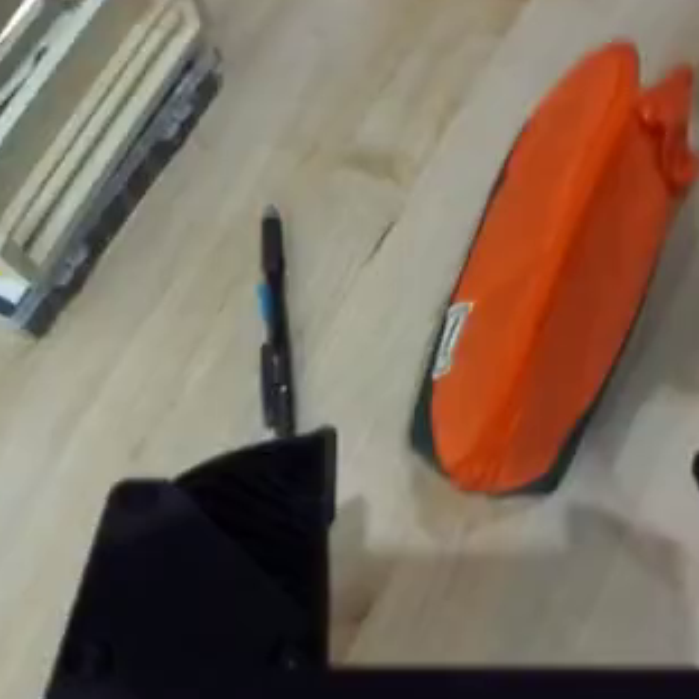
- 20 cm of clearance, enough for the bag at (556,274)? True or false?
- True.
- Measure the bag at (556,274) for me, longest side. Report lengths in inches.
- Around 7.5 in long.
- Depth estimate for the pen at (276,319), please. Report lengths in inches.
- Maybe 16.8 in.
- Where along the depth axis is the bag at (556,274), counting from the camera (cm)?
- It's roughly 32.7 cm from the lens.
